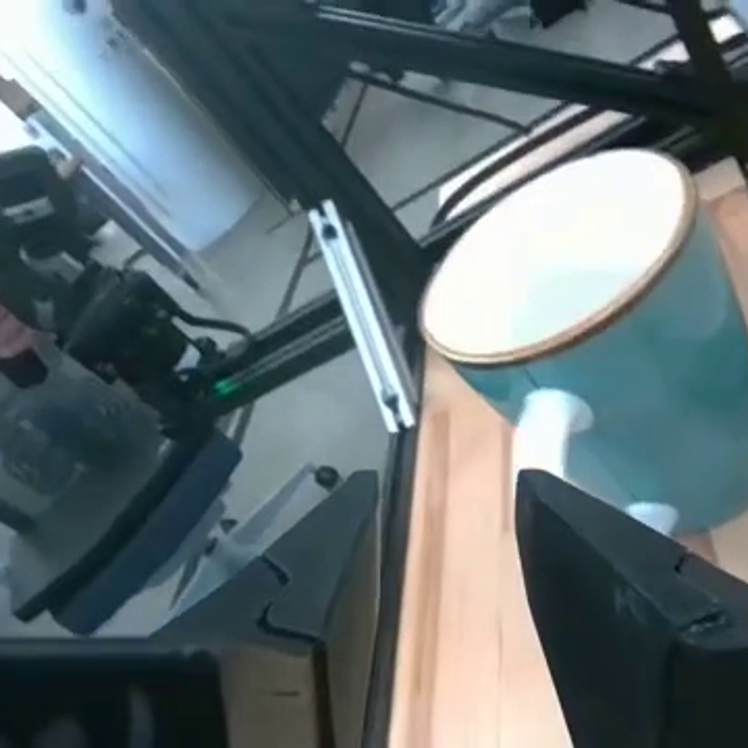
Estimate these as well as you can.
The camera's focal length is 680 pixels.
the teal mug @ column 580, row 310 approach depth from the gripper tips: 9cm
the teal mug @ column 580, row 310 left-right relation to gripper: right
